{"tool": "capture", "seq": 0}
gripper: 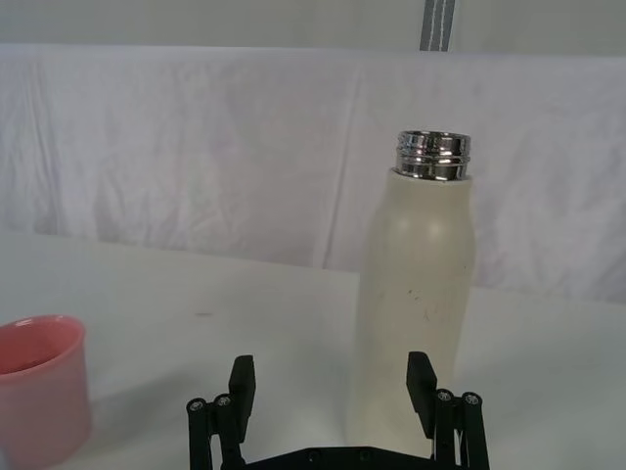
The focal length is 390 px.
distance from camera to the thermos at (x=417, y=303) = 21.0 cm.
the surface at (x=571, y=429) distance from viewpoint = 30.4 cm.
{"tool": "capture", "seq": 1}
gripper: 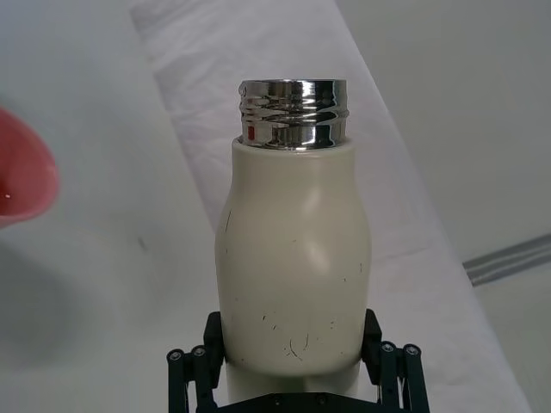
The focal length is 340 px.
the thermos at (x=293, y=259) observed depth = 12.1 cm.
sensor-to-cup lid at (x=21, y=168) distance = 18.6 cm.
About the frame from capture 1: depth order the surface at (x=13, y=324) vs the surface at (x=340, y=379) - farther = The surface at (x=13, y=324).
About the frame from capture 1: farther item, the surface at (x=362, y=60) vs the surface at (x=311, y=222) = The surface at (x=362, y=60).
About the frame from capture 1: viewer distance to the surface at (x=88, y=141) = 34.3 cm.
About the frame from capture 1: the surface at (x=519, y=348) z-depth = 63.2 cm.
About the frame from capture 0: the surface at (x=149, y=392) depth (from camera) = 32.2 cm.
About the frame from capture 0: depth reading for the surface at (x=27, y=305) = 44.3 cm.
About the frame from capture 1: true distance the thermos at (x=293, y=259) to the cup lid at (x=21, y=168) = 16.6 cm.
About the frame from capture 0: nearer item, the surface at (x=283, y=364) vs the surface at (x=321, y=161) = The surface at (x=283, y=364).
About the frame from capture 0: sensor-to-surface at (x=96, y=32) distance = 80.6 cm.
